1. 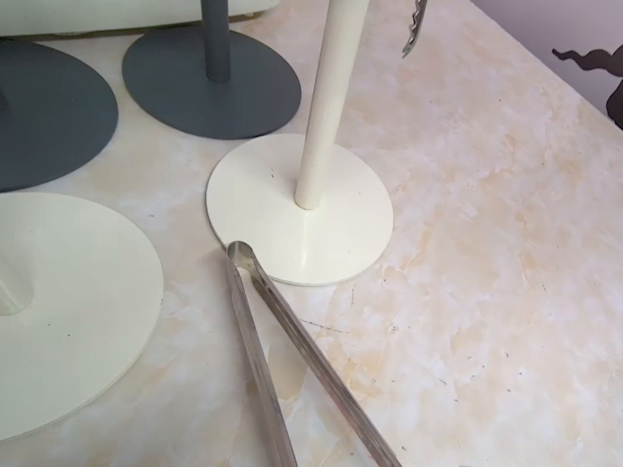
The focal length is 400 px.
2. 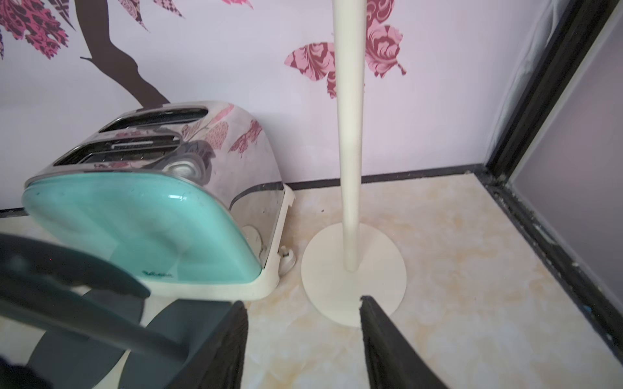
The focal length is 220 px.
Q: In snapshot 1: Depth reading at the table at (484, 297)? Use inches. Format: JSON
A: {"answer_in": 11.8}
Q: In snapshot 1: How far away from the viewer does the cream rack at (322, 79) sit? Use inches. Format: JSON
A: {"answer_in": 9.6}
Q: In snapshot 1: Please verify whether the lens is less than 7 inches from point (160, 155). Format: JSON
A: {"answer": false}
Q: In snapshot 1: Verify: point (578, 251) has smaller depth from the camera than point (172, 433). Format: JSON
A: {"answer": false}
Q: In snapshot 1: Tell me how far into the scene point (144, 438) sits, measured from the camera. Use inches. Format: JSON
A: {"answer_in": 8.8}
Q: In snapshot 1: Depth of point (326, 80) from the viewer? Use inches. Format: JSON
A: {"answer_in": 9.6}
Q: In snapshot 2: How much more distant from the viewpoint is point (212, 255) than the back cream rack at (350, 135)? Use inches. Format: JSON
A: {"answer_in": 2.3}
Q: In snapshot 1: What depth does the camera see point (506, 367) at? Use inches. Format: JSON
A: {"answer_in": 10.5}
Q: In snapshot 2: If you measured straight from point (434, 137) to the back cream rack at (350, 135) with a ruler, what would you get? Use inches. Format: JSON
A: {"answer_in": 12.1}
